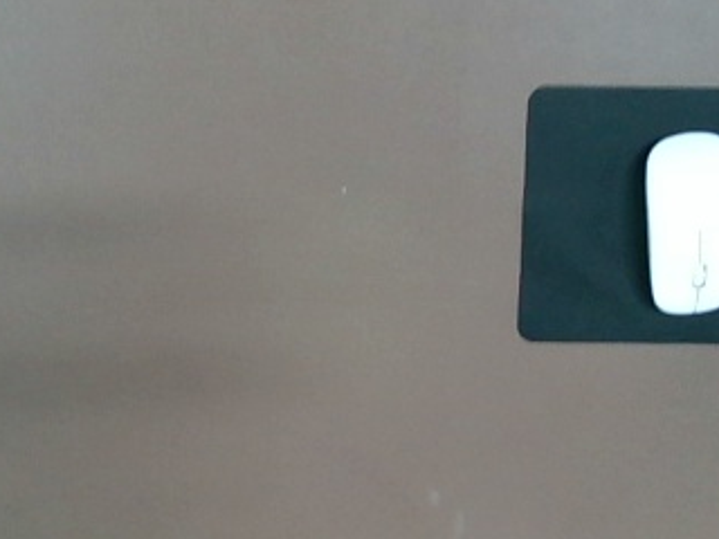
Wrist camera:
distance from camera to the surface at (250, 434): 58.4 cm
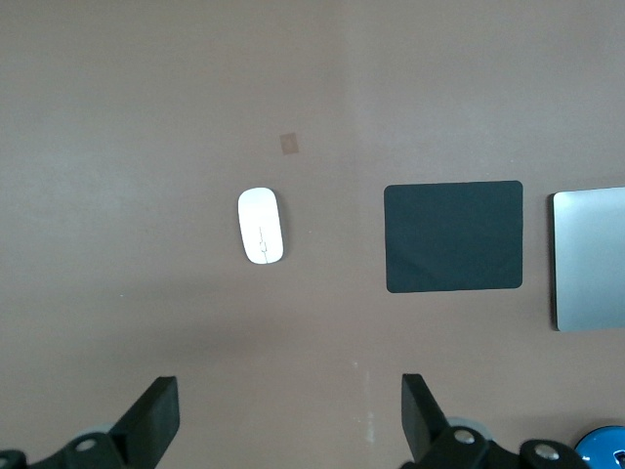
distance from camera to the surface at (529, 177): 55.3 cm
